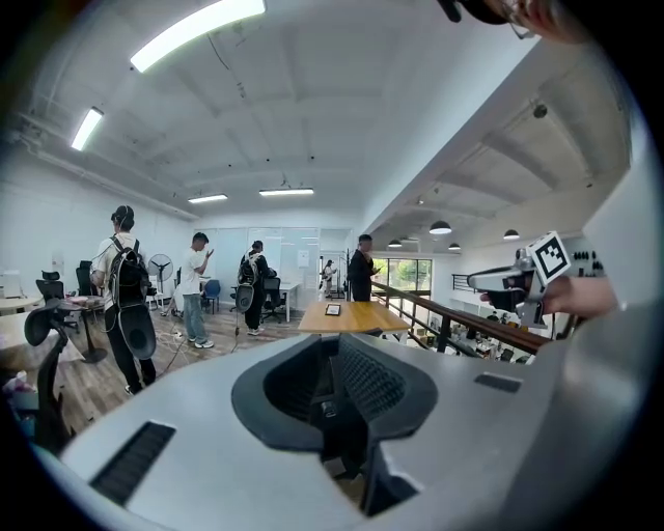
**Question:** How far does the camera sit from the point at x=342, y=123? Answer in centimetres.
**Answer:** Around 223.1 cm

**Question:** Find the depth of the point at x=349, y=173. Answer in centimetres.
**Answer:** Around 375.0 cm

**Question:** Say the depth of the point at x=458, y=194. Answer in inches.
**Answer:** Around 143.0 in

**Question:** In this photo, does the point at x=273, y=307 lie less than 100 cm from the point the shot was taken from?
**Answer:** No

